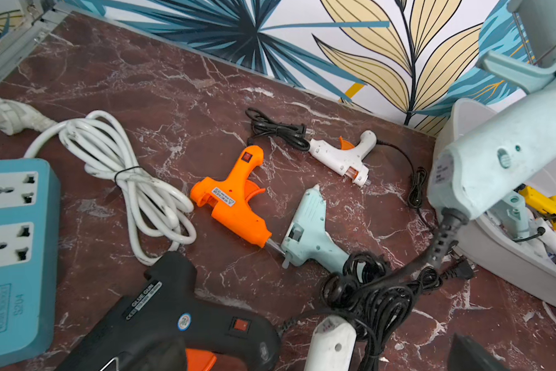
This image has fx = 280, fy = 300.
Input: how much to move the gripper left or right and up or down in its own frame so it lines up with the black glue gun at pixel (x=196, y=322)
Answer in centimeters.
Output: Left: 9.4 centimeters and down: 9.5 centimeters
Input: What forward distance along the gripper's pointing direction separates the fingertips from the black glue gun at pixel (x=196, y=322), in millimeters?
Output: Around 88 millimeters
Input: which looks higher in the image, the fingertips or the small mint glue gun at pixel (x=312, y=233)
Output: The small mint glue gun at pixel (x=312, y=233)
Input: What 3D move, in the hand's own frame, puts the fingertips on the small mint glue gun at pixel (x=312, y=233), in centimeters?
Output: Left: 0.6 centimeters, down: 10.9 centimeters and forward: 22.0 centimeters
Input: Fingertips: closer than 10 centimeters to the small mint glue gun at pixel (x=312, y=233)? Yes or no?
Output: No
